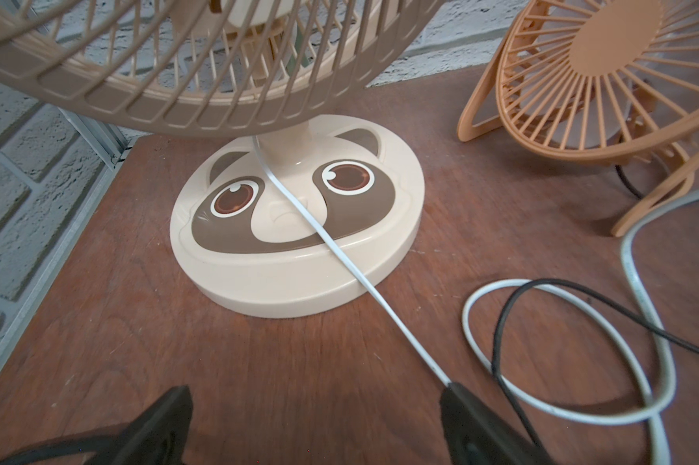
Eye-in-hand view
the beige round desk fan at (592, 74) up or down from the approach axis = Up.
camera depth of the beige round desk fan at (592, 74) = 166 mm.
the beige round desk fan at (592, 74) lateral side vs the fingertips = Right.
